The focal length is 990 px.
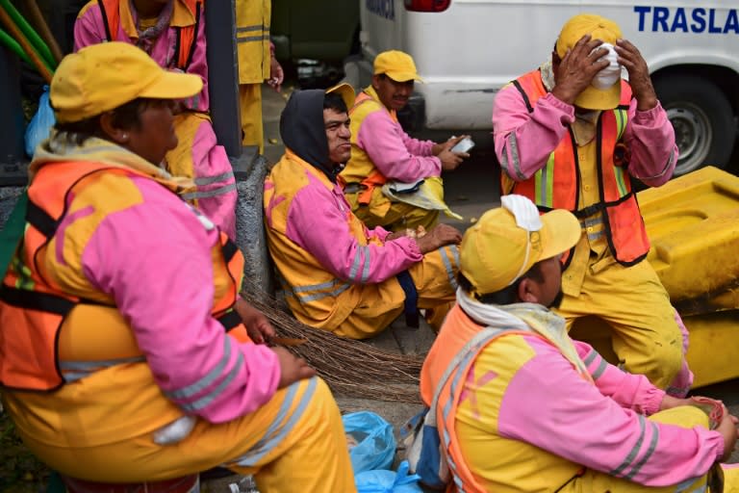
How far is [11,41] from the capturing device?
3.84 metres

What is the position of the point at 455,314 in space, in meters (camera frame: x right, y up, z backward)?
(0.25, -0.20, -2.91)

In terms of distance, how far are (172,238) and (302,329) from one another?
1991 millimetres

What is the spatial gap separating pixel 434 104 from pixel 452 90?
16 cm

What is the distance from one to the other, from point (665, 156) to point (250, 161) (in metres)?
1.85

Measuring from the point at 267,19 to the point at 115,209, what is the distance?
3221mm

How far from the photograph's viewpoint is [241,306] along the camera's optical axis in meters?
3.13

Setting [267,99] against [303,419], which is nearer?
[303,419]

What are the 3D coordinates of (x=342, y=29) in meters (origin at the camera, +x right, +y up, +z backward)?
(-0.28, 2.20, -10.06)

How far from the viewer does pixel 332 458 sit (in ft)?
8.65

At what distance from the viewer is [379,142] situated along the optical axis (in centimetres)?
536

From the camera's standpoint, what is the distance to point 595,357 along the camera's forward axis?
3.10m

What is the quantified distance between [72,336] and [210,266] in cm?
35

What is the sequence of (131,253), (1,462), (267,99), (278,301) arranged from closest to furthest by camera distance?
(131,253)
(1,462)
(278,301)
(267,99)

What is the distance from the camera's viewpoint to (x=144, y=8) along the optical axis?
4.06 m

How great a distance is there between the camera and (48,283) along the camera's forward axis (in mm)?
2324

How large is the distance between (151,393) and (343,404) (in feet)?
5.69

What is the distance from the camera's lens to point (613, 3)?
6598mm

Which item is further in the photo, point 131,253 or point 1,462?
point 1,462

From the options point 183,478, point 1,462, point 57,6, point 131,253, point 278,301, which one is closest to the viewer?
point 131,253

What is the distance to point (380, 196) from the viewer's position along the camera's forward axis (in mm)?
5477

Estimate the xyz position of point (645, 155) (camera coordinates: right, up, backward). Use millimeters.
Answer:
(1059, 349, -3818)

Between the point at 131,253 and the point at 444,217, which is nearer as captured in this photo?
the point at 131,253
